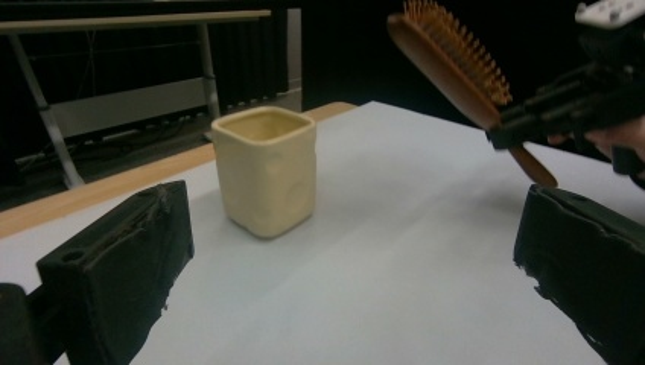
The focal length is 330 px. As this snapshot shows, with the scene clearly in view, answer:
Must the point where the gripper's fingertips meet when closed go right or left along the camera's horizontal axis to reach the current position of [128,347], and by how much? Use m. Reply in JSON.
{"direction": "left", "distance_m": 0.048}

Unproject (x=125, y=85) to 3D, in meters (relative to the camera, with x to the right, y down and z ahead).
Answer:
(-0.968, -0.477, 1.610)

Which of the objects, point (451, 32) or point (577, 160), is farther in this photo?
point (577, 160)

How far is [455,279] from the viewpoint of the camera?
0.982ft

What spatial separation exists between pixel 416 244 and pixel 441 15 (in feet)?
0.701

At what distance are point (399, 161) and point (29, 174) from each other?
6.354 feet

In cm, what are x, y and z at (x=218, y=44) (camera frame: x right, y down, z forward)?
(-69.1, -91.5, 217.8)

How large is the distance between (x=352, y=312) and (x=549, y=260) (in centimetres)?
21.0

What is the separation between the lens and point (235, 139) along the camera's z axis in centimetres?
28.8

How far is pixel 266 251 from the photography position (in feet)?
1.064

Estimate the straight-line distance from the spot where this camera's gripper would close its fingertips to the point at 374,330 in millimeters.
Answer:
177

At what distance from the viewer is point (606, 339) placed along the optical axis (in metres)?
0.065

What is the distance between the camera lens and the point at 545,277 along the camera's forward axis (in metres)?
0.079

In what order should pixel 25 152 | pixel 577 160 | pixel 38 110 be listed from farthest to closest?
pixel 25 152 > pixel 38 110 > pixel 577 160

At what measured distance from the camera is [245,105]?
8.256 ft

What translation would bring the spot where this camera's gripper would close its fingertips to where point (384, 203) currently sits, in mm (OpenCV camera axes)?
(65, 17, 288)

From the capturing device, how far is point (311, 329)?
0.829ft

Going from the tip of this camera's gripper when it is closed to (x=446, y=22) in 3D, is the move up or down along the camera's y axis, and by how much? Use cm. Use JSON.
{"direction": "up", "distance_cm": 14.4}

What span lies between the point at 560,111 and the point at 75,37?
177.4 cm

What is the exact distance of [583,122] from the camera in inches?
10.72

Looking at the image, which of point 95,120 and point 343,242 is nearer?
point 343,242

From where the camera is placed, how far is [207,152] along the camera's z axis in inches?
21.64

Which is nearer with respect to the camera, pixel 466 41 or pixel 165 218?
pixel 165 218

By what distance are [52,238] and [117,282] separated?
0.361 metres

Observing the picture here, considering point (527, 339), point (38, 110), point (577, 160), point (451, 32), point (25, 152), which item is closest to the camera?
point (527, 339)

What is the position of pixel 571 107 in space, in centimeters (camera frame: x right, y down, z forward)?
(22.0, -6.7, 28.9)

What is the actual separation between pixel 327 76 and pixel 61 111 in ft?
3.825
